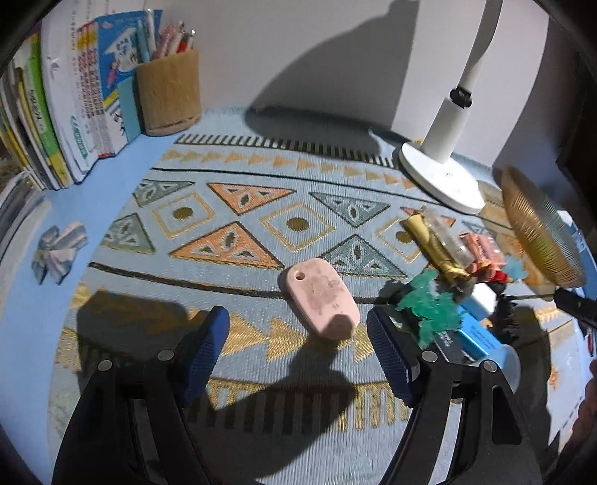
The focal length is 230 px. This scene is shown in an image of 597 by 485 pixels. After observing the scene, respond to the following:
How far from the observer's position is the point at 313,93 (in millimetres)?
296

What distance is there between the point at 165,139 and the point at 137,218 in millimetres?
157

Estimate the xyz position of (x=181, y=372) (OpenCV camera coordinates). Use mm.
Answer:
(-40, 43, 64)

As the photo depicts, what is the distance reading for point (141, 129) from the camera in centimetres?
25.8

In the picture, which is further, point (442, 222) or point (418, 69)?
point (418, 69)

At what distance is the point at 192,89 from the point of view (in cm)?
24.1

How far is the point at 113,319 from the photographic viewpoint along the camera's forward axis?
0.114 meters

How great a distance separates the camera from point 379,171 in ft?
0.856

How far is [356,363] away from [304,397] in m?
0.038

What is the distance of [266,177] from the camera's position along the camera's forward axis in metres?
0.221

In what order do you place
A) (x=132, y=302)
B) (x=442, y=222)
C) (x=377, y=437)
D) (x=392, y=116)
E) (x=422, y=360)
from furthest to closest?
(x=392, y=116)
(x=442, y=222)
(x=132, y=302)
(x=377, y=437)
(x=422, y=360)

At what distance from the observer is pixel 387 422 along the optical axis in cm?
10.1

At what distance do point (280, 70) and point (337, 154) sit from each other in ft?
0.544

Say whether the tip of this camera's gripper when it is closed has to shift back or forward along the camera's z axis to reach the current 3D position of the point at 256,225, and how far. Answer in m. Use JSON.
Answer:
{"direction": "forward", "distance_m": 0.049}

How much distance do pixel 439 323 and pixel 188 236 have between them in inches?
7.54

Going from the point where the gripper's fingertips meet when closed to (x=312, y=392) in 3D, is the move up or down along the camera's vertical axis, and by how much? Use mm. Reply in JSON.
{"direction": "down", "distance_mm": 46}

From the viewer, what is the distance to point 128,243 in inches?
5.94

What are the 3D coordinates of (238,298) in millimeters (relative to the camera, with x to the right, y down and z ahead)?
(-36, 31, 141)

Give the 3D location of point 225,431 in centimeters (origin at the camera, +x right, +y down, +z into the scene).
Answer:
(-3.7, 9.8, 9.0)

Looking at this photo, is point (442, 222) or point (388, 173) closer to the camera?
point (442, 222)

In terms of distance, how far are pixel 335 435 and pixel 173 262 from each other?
0.507ft

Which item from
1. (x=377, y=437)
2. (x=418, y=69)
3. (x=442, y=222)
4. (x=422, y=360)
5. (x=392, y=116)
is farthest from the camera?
(x=392, y=116)

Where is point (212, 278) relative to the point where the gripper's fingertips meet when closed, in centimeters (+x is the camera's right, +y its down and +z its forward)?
(-5.6, -1.5, 1.6)

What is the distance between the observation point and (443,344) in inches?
4.85

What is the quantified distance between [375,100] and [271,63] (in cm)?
17.3

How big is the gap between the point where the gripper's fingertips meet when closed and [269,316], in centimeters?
1.8

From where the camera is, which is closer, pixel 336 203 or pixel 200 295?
pixel 200 295
